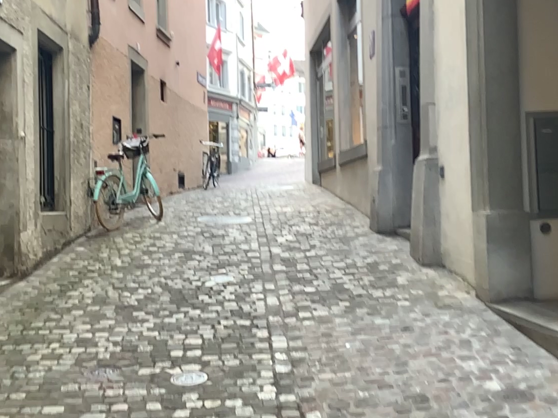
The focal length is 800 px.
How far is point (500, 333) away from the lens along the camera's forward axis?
4.63m

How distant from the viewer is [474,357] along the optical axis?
421 centimetres

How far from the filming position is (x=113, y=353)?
14.7ft

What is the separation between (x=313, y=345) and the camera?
180 inches
